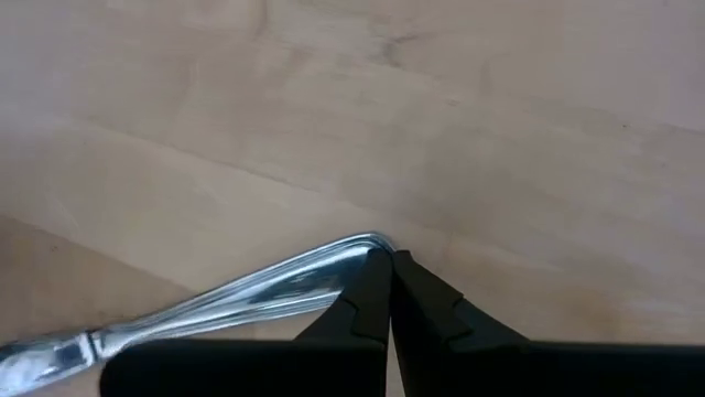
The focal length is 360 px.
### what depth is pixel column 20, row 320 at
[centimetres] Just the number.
14.0

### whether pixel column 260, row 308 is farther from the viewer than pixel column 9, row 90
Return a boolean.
False

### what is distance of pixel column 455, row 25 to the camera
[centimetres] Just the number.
10.9

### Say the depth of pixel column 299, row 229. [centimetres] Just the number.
11.6

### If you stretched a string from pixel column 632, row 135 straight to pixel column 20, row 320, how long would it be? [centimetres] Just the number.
22.4

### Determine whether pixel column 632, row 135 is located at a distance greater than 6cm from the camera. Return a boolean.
True

